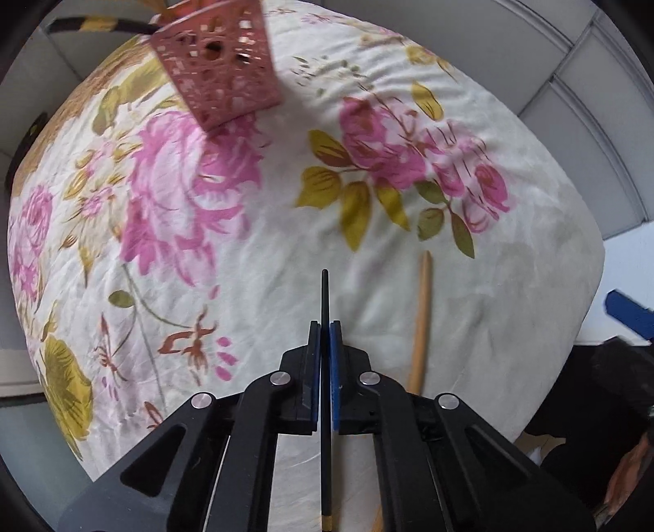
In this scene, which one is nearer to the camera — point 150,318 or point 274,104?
point 150,318

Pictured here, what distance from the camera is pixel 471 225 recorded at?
0.131 meters

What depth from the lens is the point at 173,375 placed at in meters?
0.118

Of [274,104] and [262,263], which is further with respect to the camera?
[274,104]

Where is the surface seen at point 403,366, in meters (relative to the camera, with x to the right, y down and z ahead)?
(0.039, 0.050, 0.117)

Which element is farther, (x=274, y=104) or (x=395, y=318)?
(x=274, y=104)

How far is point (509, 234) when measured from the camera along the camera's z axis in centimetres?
12.9

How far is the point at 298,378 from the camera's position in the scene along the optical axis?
3.02 inches

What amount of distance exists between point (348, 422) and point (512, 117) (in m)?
0.250

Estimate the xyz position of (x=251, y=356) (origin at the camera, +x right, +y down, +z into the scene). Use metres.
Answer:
(-0.039, 0.045, 0.120)

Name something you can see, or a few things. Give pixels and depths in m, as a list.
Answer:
- wooden chopstick (421, 319): 0.120 m
- holder (221, 70): 0.116 m
- black chopstick (325, 295): 0.124 m

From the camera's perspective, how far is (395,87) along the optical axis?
15.1cm

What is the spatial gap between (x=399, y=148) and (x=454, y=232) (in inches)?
2.43

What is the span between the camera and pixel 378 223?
0.132 meters

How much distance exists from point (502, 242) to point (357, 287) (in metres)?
0.096

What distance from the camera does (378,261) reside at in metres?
0.128

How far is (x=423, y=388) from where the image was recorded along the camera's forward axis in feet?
0.374

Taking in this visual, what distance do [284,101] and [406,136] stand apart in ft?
0.290
